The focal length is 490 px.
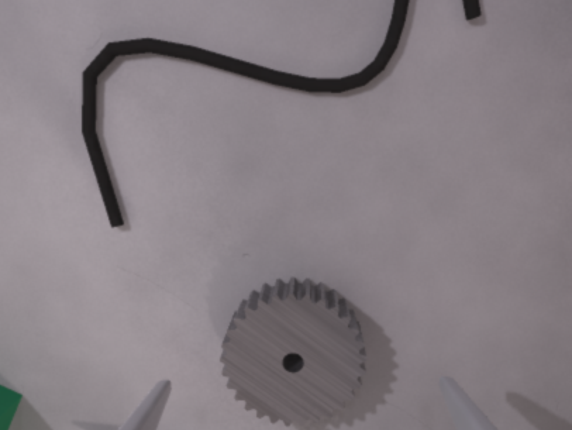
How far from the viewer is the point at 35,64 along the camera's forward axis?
0.18m

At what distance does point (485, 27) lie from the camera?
0.17m

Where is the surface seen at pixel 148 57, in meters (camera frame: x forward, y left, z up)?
(0.176, 0.047, 0.054)

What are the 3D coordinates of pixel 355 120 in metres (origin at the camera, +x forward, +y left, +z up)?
(0.176, -0.025, 0.033)

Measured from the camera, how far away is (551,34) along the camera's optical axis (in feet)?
0.55

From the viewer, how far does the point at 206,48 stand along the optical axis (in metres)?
0.17

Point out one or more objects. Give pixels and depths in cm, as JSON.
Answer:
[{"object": "gear", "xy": [299, 333], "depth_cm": 17.2}]

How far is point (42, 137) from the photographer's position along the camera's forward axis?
18.3cm

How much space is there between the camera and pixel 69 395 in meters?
0.20

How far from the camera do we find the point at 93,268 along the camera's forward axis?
0.628 ft

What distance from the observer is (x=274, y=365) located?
17.5 centimetres
